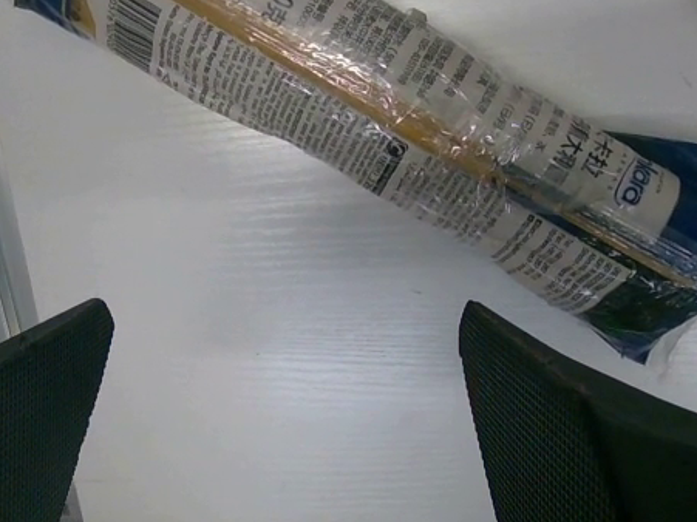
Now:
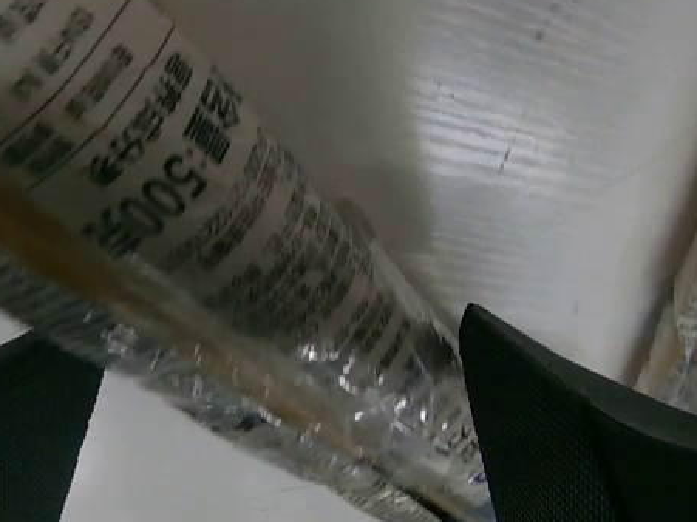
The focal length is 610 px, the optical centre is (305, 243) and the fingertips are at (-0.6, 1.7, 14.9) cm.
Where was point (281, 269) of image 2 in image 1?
[359, 18]
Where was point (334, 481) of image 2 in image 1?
[486, 224]
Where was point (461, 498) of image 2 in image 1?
[615, 222]
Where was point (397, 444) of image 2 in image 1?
[516, 156]
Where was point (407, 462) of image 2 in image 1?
[535, 179]
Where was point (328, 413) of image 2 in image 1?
[437, 124]
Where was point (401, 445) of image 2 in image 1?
[518, 157]
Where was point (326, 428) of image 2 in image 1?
[446, 143]
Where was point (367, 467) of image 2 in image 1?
[505, 191]
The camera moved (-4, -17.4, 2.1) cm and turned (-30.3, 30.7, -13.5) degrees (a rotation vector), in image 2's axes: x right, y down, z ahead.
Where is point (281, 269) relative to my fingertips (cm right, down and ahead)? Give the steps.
In image 1: (359, 18)
Lens distortion: small
Without the rotation = (359, 18) rotated by (30.3, -30.7, 13.5) degrees = (90, -575)
Parallax in y = -575 - 269 = -844 px
Pixels from centre = -575 - 243 = -818 px
Depth = (focal length * move down - pixels from centre * move ahead) / parallax = (610 * (-17.4) - (-818) * 2.1) / (-844) = (-10614 - (-1717.8)) / (-844) = -8896.2 / (-844) = 10.5 cm
Right of the camera = (x - centre x) * depth / focal length = (281 - 305) * 10.5 / 610 = -0.4 cm
Down from the camera = (y - centre y) * depth / focal length = (269 - 243) * 10.5 / 610 = 0.4 cm
Offset = (right, down, depth) - fingertips = (-0.4, 0.4, 10.5) - (-0.6, 1.7, 14.9) = (0.2, -1.3, -4.4) cm
Would closing now pinch that exact spot? no
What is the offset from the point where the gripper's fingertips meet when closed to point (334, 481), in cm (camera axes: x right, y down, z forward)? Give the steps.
In image 1: (486, 224)
Lens distortion: small
Without the rotation = (486, 224) rotated by (30.3, -30.7, 13.5) degrees = (191, -131)
Parallax in y = -131 - 481 = -612 px
Pixels from centre = -131 - 243 = -374 px
Depth = (focal length * move down - pixels from centre * move ahead) / parallax = (610 * (-17.4) - (-374) * 2.1) / (-612) = (-10614 - (-785.4)) / (-612) = -9828.6 / (-612) = 16.1 cm
Right of the camera = (x - centre x) * depth / focal length = (334 - 305) * 16.1 / 610 = 0.8 cm
Down from the camera = (y - centre y) * depth / focal length = (481 - 243) * 16.1 / 610 = 6.3 cm
Offset = (right, down, depth) - fingertips = (0.8, 6.3, 16.1) - (-0.6, 1.7, 14.9) = (1.4, 4.6, 1.2) cm
Would closing now pinch that exact spot? no
